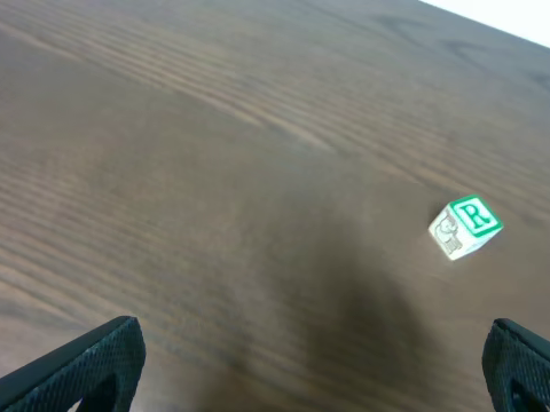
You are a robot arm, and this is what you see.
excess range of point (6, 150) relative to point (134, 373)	15.8 cm
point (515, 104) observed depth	38.0 cm
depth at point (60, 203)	23.9 cm
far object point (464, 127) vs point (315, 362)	point (464, 127)
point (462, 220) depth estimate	23.5 cm
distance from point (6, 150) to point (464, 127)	36.8 cm
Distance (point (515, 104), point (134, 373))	43.7 cm
